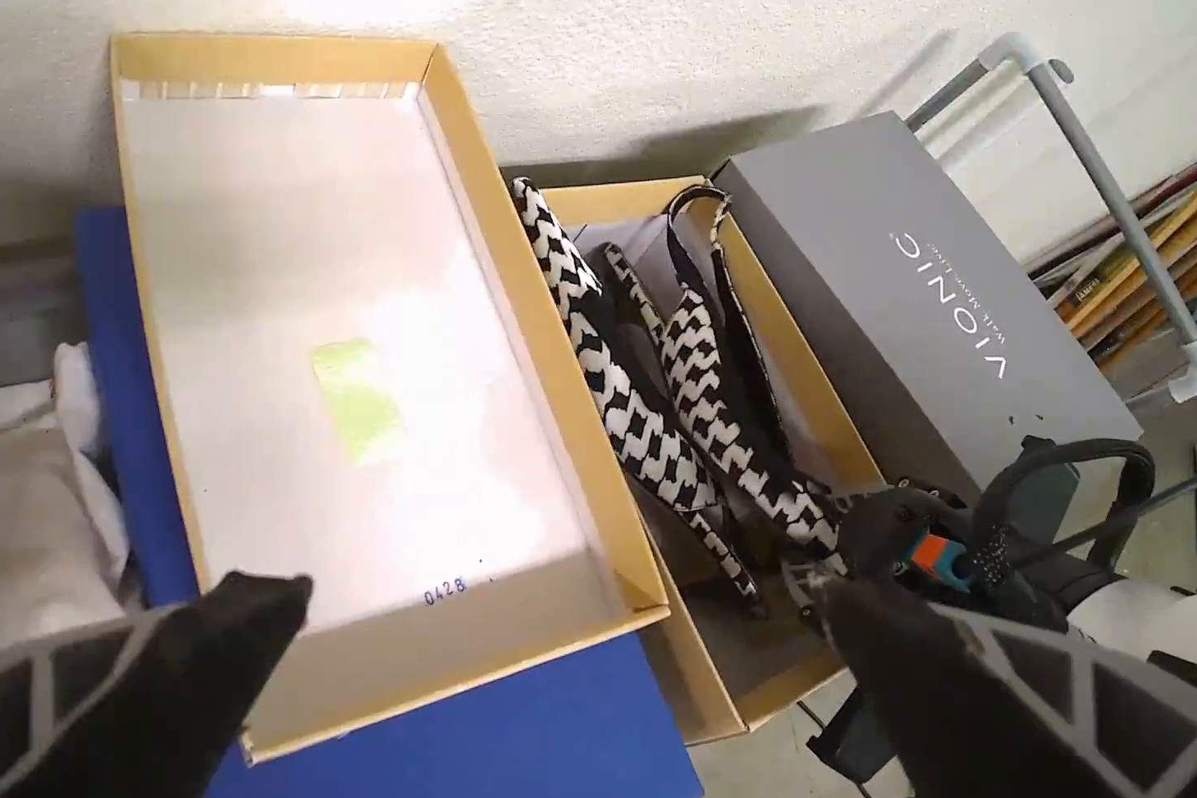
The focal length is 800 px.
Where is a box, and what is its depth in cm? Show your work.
Location: (372, 397)
Endpoints: (161, 406), (549, 297)
Size in the image = √((549 - 161)² + (406 - 297)²) = 403 px
True size ≈ 15.6 cm
Distance = focal length × true size / size in the image = 800 × 15.6 / 403 = 31.0 cm
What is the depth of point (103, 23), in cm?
29.5
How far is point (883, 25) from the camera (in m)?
0.53
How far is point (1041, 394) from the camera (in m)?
0.46
